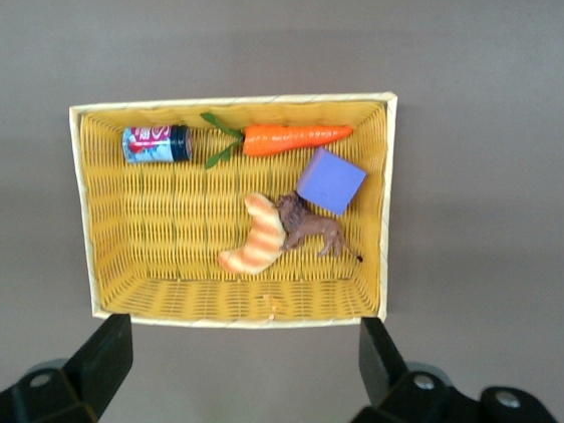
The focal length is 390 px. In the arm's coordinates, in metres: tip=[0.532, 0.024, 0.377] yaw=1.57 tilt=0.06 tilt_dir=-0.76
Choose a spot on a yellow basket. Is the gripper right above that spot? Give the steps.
Yellow basket: at (160, 220)
Where the gripper would land: (276, 183)
Offset right in the image: about -0.165 m
Offset up in the image: about -0.050 m
Image right, in the arm's axes = (cos(yaw), sin(yaw)) = (cos(1.57), sin(1.57)) = (0.001, 1.000)
Image up, in the arm's axes = (-sin(yaw), cos(yaw)) = (-1.000, 0.001)
Move = offset right * image right + offset up * image up = -0.165 * (0.001, 1.000) + (-0.050) * (-1.000, 0.001) = (0.050, -0.165) m
Target = tip + move = (0.532, 0.024) + (0.050, -0.165) = (0.582, -0.141) m
Distance to move = sqrt(0.050^2 + (-0.165)^2) = 0.172 m
Lined up (within 0.02 m)? 0.172 >= 0.02, so no
